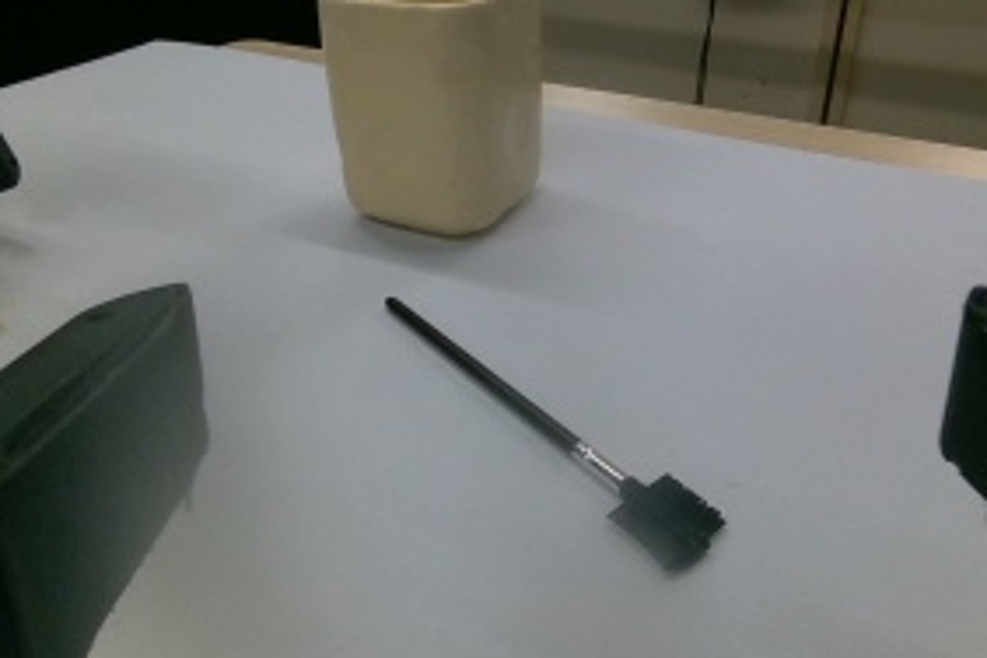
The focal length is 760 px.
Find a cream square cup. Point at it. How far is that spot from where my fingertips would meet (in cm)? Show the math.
Where the fingertips would meet: at (562, 314), depth ≈ 11.2 cm
Cream square cup: at (428, 26), depth ≈ 30.5 cm
Forward = object depth - fingertip depth = 30.5 - 11.2 = 19.3 cm
Right of the fingertips ≈ -3.8 cm
Down from the fingertips ≈ -10.2 cm
Distance = sqrt(forward^2 + right^2 + down^2) = sqrt(19.3^2 + (-3.8)^2 + (-10.2)^2) = 22.2 cm
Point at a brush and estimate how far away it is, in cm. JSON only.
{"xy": [666, 516], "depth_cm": 21.3}
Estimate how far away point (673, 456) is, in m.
0.237
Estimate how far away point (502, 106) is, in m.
0.339
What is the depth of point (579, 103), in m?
0.582
